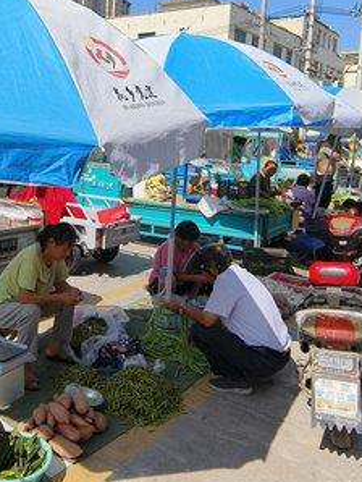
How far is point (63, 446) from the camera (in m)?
3.580
